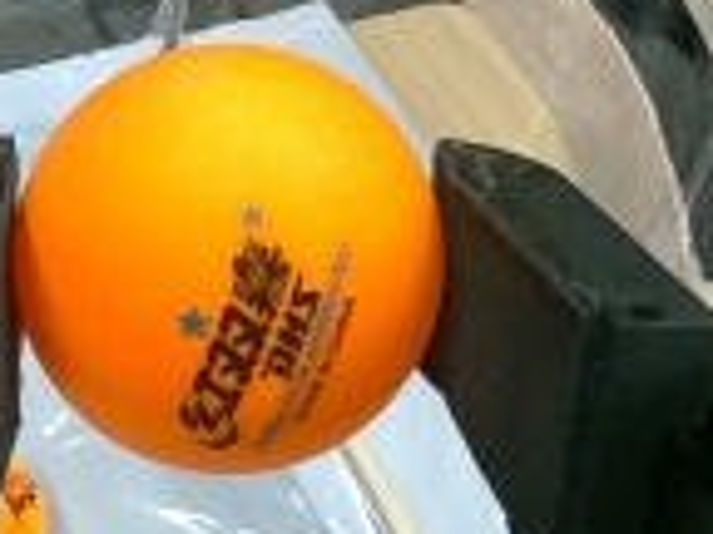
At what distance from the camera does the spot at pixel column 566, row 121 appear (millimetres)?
273

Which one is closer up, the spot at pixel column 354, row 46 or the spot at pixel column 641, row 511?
spot at pixel column 641, row 511

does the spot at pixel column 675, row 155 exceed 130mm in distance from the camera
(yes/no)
Yes

